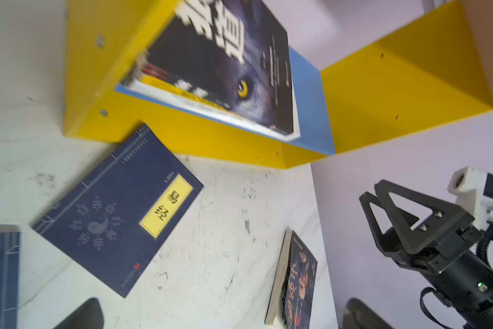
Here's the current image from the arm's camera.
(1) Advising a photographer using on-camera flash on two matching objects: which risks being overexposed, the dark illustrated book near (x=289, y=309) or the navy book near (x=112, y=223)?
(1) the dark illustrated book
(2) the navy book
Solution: 2
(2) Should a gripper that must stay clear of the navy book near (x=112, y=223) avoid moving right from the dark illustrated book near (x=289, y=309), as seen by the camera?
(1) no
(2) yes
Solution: 1
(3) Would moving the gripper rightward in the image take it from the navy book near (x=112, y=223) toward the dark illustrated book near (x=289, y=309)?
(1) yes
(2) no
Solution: 1
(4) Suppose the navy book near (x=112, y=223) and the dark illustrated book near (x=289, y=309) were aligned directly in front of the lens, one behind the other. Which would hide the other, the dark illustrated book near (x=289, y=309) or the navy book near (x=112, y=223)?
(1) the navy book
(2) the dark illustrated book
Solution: 1
